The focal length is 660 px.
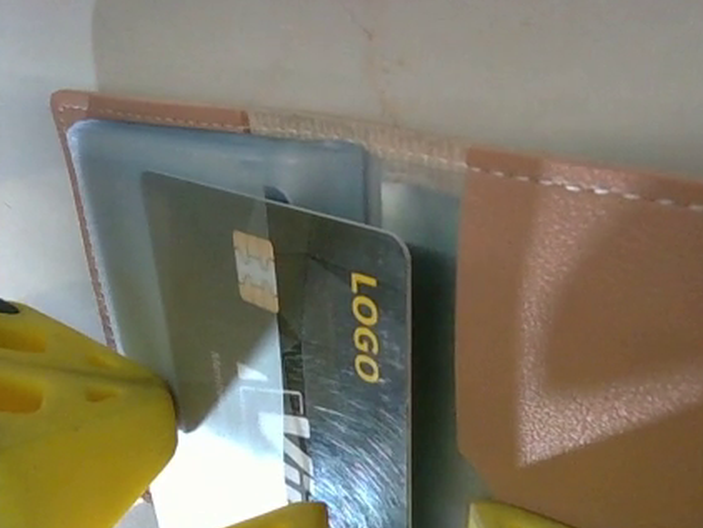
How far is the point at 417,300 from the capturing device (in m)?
0.085

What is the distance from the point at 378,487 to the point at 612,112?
5.7 cm

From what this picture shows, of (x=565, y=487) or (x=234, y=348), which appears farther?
(x=234, y=348)

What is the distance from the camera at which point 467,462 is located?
87mm

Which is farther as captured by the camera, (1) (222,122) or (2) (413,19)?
(1) (222,122)

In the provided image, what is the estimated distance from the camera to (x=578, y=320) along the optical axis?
69 millimetres

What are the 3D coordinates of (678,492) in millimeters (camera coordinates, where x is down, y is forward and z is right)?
(24, 66, 35)

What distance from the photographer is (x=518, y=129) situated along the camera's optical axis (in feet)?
0.246

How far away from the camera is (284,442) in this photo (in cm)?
10.2

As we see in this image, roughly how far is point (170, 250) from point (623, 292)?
0.236 ft

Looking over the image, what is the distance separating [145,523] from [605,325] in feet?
0.569

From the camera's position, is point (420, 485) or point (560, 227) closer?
point (560, 227)

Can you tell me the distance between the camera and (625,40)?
64 millimetres

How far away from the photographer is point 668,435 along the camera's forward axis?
0.215ft

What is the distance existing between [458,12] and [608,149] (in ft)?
0.078

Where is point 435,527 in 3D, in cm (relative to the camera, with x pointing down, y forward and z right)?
(3.9, 9.4, 1.3)

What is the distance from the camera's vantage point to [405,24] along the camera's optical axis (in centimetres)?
8.2

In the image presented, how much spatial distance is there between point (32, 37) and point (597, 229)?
13.6cm

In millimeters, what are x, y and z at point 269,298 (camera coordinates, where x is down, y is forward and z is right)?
(5, 94, -12)

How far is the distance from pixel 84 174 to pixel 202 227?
0.037 meters

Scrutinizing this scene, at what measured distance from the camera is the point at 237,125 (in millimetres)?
106
